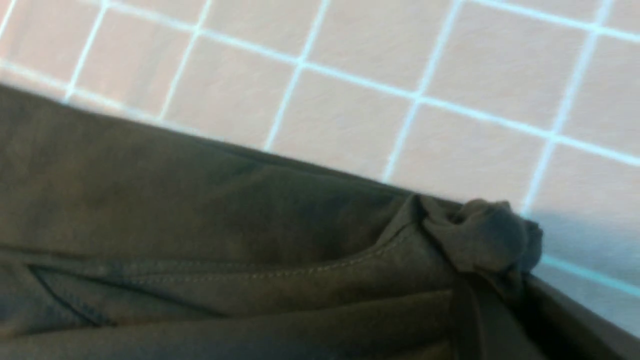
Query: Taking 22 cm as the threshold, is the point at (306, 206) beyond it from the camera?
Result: No.
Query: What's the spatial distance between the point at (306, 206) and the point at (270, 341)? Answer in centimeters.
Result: 4.6 cm.
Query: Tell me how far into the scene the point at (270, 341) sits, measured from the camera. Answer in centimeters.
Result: 14.9 cm.
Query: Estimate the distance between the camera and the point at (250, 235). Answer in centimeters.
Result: 16.0 cm.
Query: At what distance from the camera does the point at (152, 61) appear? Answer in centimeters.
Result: 18.1 cm.
